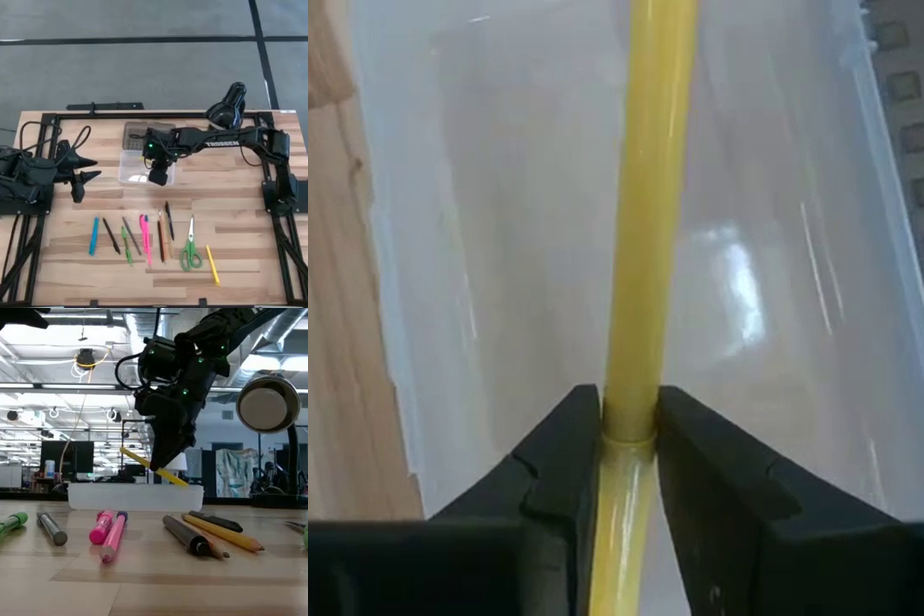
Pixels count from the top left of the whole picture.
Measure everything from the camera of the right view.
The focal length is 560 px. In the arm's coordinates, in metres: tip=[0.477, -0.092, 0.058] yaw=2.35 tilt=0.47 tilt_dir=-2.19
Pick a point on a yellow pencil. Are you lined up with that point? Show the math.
Yellow pencil: pixel (644, 206)
Spot straight below the gripper: (627, 405)
Gap right in the picture ~ 0.003 m
Gap up in the picture ~ 0.033 m
Picture right, in the arm's axes = (cos(yaw), sin(yaw)) = (cos(2.35), sin(2.35)) = (-0.703, 0.711)
Picture up, in the arm's axes = (-sin(yaw), cos(yaw)) = (-0.711, -0.703)
Move = gap right * picture right + gap up * picture up = 0.003 * (-0.703, 0.711) + 0.033 * (-0.711, -0.703) = (-0.026, -0.021) m
New position = tip + move = (0.477, -0.092) + (-0.026, -0.021) = (0.451, -0.113) m
Distance to move = sqrt((-0.026)**2 + (-0.021)**2) = 0.033 m
Lined up (within 0.02 m)? 0.033 >= 0.02, so no
